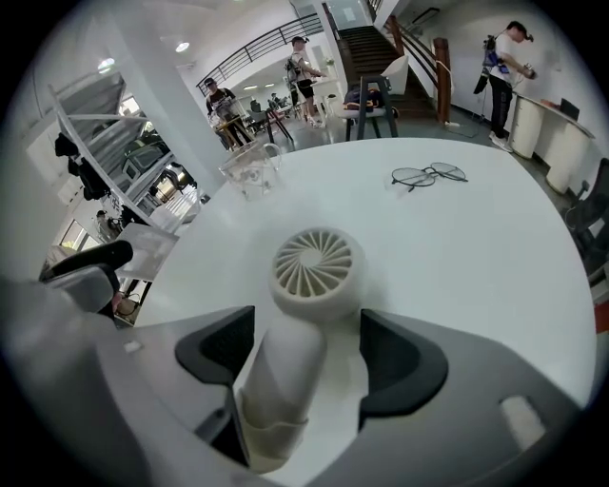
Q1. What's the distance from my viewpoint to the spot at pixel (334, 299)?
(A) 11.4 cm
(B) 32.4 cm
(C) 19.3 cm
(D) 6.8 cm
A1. (D)

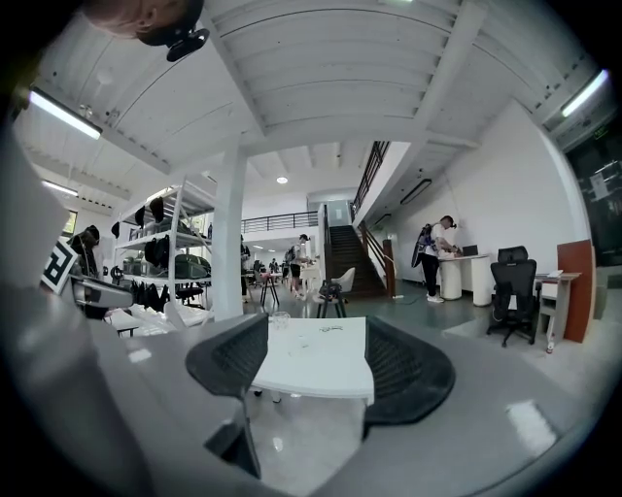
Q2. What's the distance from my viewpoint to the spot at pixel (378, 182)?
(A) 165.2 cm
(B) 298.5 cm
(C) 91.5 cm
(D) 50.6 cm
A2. (B)

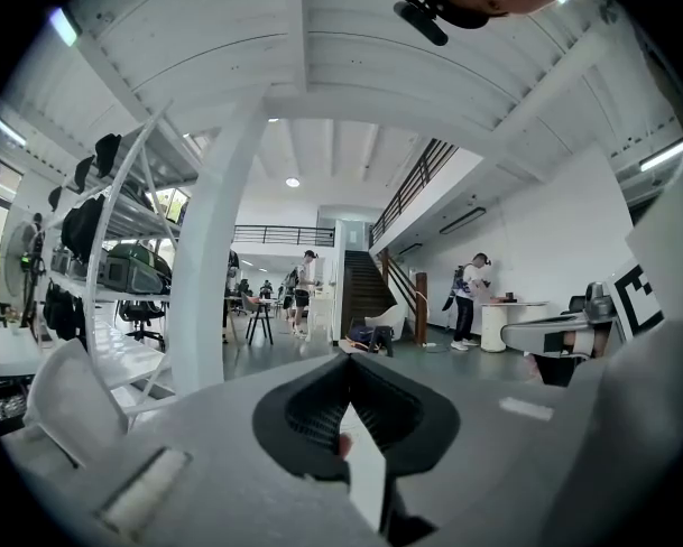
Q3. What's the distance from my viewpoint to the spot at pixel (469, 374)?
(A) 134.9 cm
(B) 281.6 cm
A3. (A)

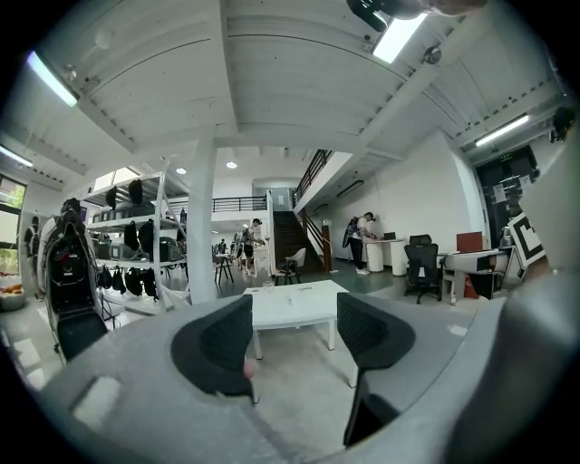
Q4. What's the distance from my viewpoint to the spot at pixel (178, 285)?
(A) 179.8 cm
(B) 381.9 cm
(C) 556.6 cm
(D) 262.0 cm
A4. (D)

